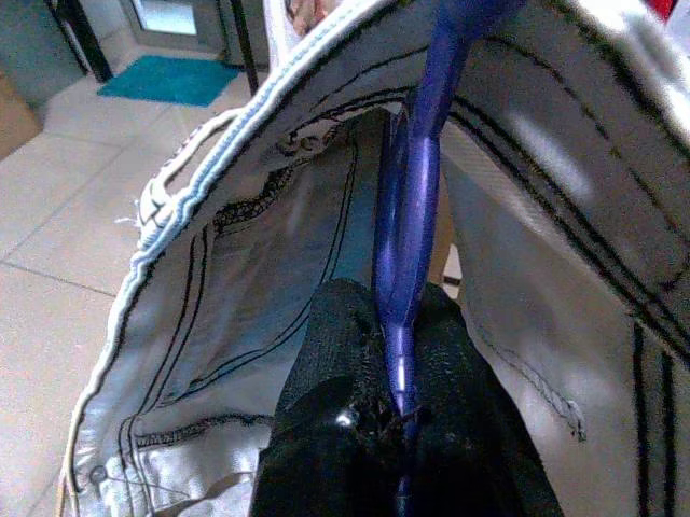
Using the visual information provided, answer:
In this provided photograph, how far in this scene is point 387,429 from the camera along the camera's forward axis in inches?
2.31

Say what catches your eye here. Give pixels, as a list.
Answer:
- blue hanger (409,217)

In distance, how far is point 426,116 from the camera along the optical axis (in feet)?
0.213

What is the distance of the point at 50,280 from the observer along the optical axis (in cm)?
100.1

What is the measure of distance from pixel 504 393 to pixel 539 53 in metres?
0.052

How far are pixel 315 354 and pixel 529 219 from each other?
0.052 m

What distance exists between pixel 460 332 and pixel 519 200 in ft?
0.102

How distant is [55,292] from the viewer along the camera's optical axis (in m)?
0.982

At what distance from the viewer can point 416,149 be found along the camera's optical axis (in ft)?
0.220

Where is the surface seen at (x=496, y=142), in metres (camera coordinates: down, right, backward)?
(-0.022, 0.029, -0.083)

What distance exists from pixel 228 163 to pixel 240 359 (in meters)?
0.089

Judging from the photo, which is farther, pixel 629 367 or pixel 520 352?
pixel 520 352

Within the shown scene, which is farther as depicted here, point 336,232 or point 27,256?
point 27,256

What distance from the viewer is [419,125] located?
0.216 feet

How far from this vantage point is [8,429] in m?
0.839

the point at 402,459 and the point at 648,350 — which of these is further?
the point at 648,350

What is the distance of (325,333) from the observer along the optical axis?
71mm

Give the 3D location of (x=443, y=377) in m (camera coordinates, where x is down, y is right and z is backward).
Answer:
(0.018, 0.014, -0.064)
